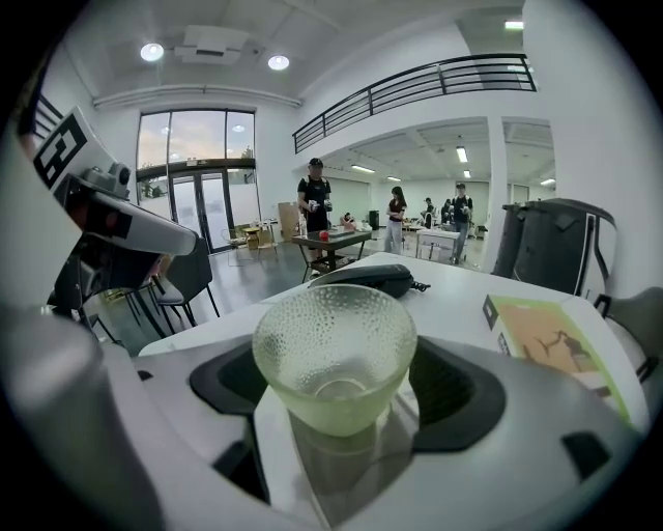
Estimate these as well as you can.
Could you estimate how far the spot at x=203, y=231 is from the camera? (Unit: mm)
3778 millimeters.
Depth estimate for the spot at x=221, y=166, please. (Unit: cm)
364.8 centimeters.
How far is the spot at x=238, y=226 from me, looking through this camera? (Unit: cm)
450.3 centimeters.
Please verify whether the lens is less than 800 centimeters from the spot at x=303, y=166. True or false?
True.
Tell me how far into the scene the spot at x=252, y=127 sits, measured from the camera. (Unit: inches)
151.2 inches.
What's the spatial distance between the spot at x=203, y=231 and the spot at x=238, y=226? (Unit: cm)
110.2 centimeters.
